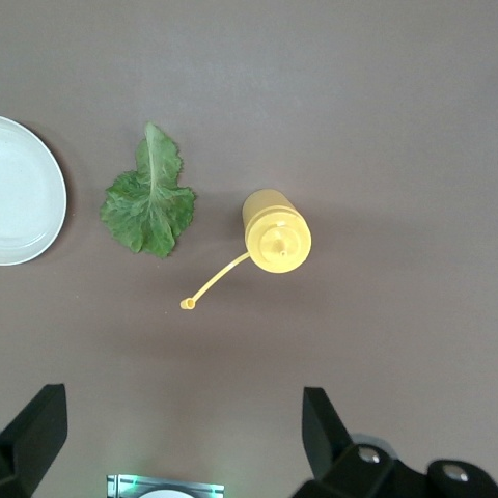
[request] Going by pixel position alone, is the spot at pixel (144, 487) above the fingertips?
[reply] No
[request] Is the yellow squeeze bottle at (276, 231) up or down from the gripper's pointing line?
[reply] Up
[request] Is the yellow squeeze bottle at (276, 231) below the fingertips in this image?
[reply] No
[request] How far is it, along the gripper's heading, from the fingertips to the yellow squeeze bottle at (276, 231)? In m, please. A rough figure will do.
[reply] 0.21 m
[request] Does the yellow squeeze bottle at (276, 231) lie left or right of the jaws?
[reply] Right
